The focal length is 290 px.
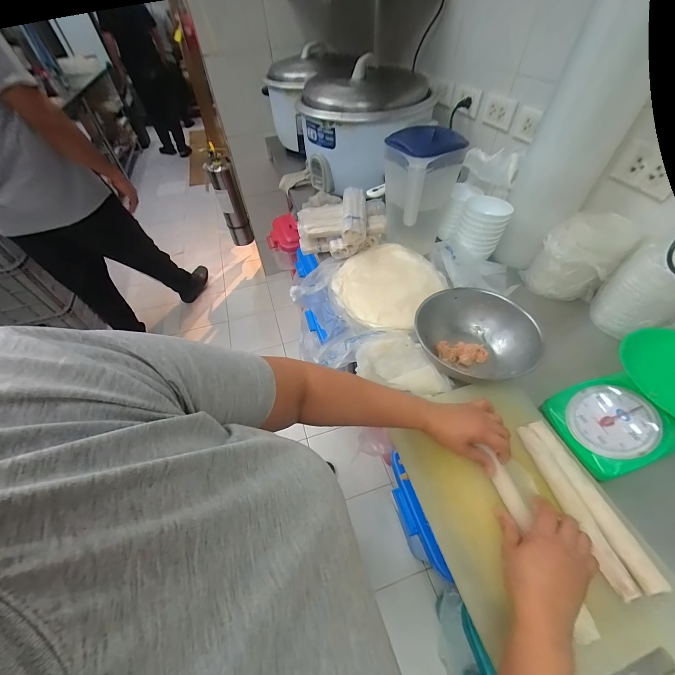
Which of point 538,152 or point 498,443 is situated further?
point 538,152

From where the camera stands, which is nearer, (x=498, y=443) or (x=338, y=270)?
(x=498, y=443)

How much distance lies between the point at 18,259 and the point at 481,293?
6.602ft

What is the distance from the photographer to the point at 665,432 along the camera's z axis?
397 millimetres

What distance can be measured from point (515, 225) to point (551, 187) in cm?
10.6

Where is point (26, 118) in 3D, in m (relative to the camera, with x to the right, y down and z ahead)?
(-1.027, -0.723, 0.946)

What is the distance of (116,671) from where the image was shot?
0.351 ft

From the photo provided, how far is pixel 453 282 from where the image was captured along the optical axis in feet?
2.33

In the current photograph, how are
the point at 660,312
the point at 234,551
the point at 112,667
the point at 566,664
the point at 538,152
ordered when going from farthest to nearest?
1. the point at 538,152
2. the point at 660,312
3. the point at 566,664
4. the point at 234,551
5. the point at 112,667

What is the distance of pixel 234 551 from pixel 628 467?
0.54 meters

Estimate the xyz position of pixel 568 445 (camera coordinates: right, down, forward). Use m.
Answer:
(0.373, 0.175, 0.462)

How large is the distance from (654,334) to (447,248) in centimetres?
41.7

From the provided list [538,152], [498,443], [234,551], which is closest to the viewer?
[234,551]

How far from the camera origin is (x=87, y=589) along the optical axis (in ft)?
0.37

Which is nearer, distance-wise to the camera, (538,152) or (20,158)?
(538,152)

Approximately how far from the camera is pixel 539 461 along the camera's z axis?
0.43 meters

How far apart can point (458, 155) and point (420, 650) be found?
104.8cm

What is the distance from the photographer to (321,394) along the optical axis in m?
0.39

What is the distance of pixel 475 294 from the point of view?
0.60 metres

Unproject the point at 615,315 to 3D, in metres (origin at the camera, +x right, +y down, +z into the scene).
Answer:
(0.574, -0.046, 0.591)

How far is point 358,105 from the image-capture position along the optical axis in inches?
32.72

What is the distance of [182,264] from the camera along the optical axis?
8.418ft

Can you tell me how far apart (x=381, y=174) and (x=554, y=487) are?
3.202 feet
